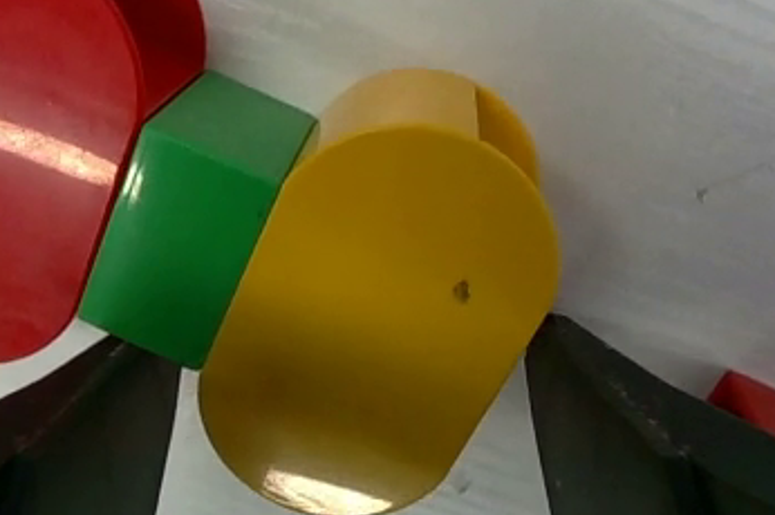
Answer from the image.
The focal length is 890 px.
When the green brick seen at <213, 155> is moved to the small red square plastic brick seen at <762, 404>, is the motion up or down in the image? Down
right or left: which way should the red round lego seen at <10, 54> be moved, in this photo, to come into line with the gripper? Right
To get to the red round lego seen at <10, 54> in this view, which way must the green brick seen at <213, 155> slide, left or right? Left
